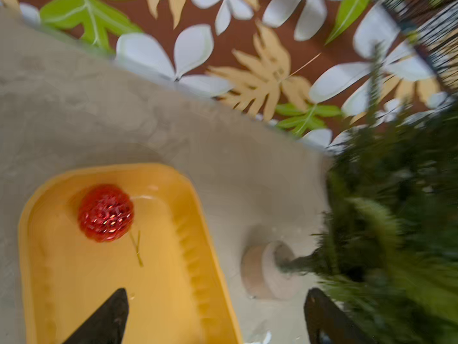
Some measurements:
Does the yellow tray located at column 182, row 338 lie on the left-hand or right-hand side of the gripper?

left

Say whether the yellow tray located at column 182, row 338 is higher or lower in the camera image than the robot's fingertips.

lower

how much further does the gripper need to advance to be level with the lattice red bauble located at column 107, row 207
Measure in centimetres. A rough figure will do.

13cm

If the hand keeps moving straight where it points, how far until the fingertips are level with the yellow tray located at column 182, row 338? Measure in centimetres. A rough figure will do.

9cm

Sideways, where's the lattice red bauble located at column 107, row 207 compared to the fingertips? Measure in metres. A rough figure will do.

0.12m left

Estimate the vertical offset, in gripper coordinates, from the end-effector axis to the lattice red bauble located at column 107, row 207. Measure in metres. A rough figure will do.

0.04m down

